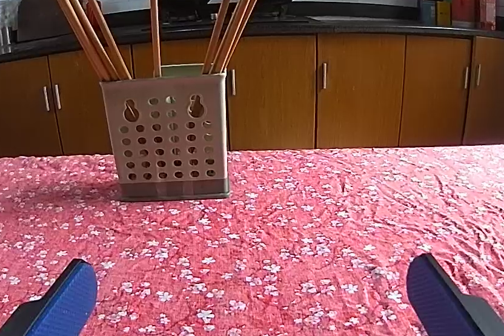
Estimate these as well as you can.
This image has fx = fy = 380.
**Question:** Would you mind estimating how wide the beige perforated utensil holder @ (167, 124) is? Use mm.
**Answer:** It measures about 127 millimetres.

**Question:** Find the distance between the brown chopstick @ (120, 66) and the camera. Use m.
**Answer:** Estimated at 0.350 metres.

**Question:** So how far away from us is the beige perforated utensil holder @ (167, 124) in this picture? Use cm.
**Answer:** 38.4 centimetres, roughly.

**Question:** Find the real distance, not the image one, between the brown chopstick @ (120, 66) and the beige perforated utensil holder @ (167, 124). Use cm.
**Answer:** It comes to 7.8 centimetres.

